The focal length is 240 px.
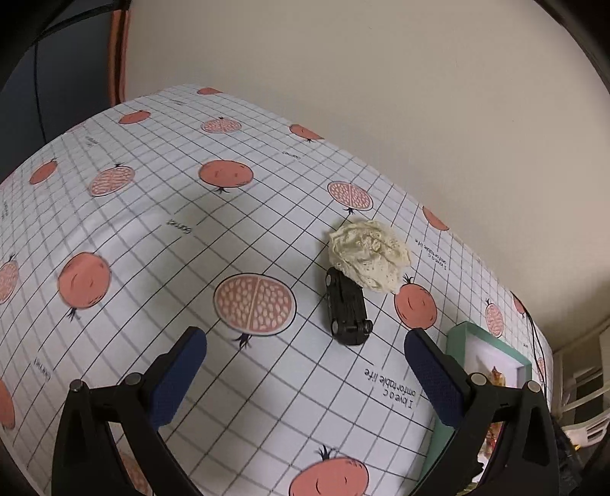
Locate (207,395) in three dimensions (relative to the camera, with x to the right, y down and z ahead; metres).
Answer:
(-0.072, 0.100, 0.145)

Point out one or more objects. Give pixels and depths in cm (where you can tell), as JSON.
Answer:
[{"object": "black toy car", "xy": [346, 309], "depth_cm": 19.4}, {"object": "teal box", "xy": [458, 332], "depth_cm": 22.4}, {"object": "cream lace cloth", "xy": [368, 254]}, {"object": "tablecloth", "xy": [153, 237], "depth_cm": 19.9}]

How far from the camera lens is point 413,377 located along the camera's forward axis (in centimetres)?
20.1

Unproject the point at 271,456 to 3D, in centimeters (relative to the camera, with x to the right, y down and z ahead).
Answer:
(-2.4, 14.7, 13.2)

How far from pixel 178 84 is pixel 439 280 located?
810 millimetres

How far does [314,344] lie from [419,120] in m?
0.394

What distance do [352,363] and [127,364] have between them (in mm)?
193

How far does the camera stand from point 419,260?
11.79 inches

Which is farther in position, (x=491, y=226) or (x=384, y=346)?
(x=491, y=226)

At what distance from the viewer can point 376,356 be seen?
204 mm

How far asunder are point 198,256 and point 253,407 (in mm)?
141

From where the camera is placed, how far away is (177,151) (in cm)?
27.7

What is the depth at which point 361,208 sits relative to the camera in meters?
0.317

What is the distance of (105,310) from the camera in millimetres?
146

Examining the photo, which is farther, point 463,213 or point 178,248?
point 463,213

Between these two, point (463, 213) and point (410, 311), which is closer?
point (410, 311)

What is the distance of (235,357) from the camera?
0.169 m

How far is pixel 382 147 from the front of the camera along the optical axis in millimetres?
370
